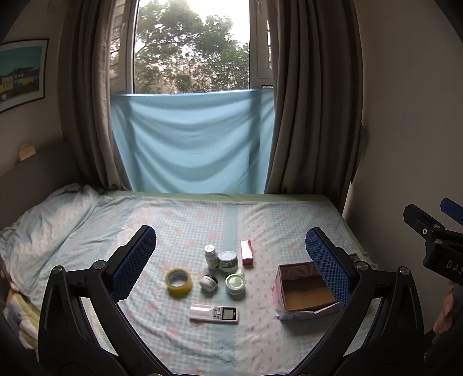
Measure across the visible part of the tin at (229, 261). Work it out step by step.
Physical span ≈ 6.8 cm
Endpoints: (219, 263), (238, 261)
Span in the image = √((238 − 219)² + (263 − 261)²) = 19 px
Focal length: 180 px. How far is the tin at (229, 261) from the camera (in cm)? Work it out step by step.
Depth = focal length × physical span ÷ span in the image = 180 × 6.8 ÷ 19 = 64.4 cm
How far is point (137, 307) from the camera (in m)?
0.429
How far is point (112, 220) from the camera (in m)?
0.831
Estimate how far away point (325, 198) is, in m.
1.015
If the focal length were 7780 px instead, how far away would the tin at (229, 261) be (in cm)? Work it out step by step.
Depth = focal length × physical span ÷ span in the image = 7780 × 6.8 ÷ 19 = 2784.4 cm
